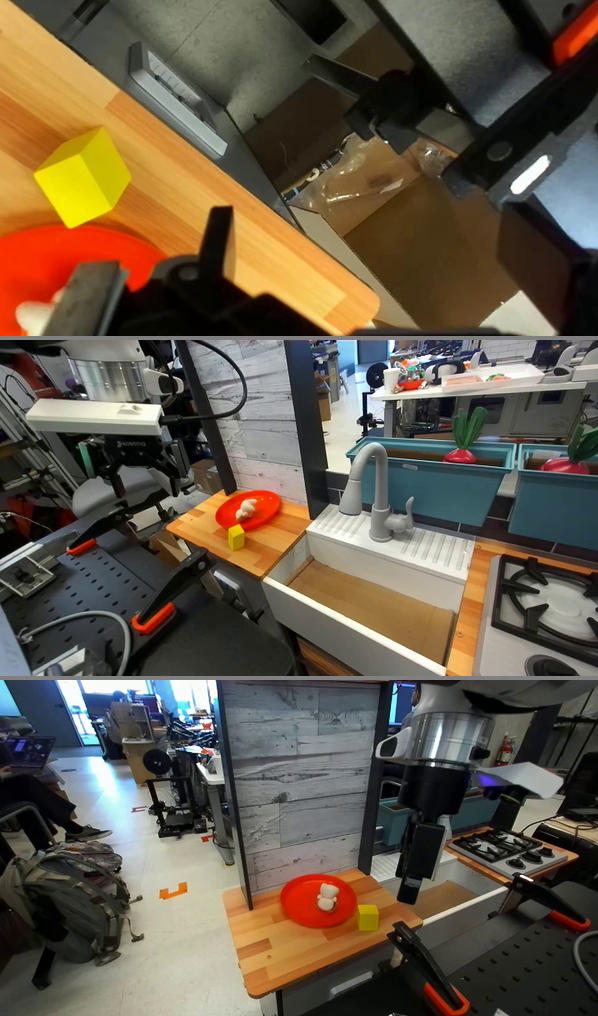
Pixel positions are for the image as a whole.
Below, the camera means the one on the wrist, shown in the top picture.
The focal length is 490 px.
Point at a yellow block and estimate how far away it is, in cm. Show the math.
Pixel: (82, 178)
Opposite edges: (47, 198), (122, 157)
Span in pixels = sqrt((122 - 47)**2 + (198 - 157)**2) = 85 px
Physical span ~ 5.2 cm
Distance from the camera = focal length * physical span / span in pixels = 490 * 5.2 / 85 = 30.0 cm
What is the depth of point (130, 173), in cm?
33.2
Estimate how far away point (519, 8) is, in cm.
20.3
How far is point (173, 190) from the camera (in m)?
0.34
